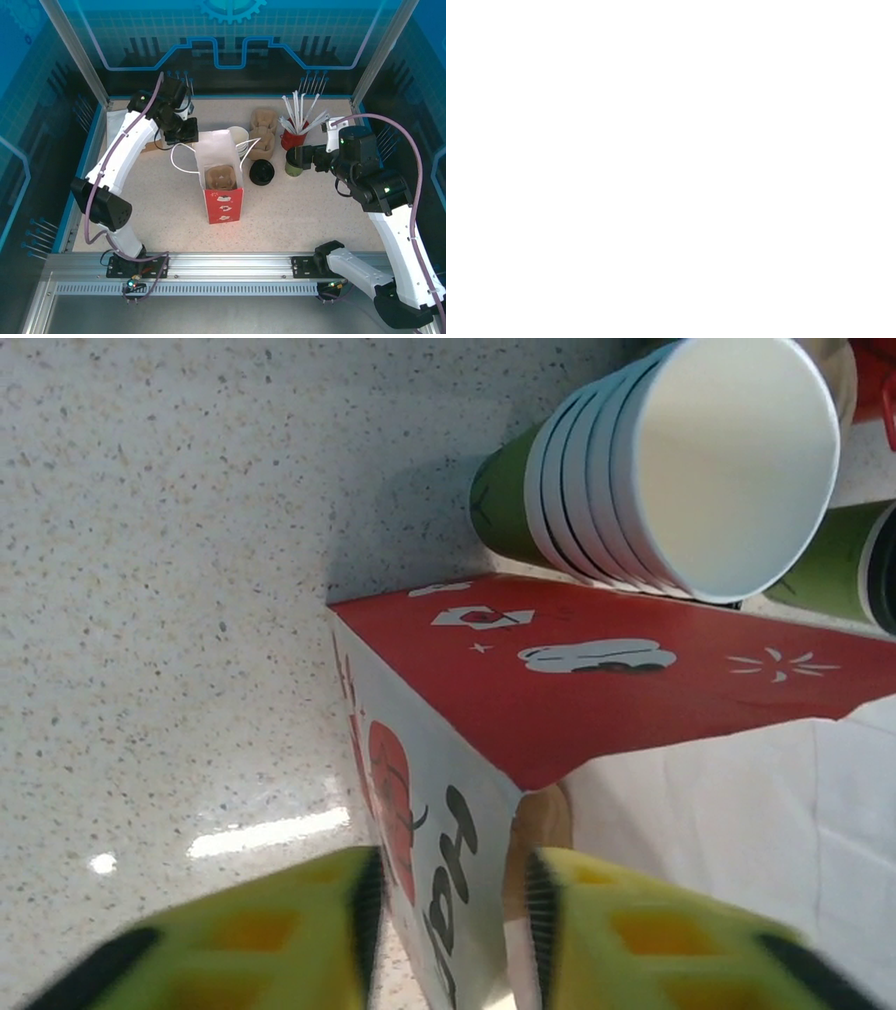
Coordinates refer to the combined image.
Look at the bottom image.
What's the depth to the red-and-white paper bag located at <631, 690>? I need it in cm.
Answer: It's roughly 11.4 cm from the lens.
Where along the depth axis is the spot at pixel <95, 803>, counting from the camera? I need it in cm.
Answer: The depth is 29.1 cm.
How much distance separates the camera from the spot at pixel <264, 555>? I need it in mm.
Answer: About 295 mm from the camera.
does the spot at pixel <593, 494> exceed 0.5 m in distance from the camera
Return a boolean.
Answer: False
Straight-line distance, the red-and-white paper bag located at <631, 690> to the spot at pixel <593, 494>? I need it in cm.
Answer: The distance is about 10.0 cm.
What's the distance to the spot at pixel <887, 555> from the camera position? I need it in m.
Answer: 0.308 m.
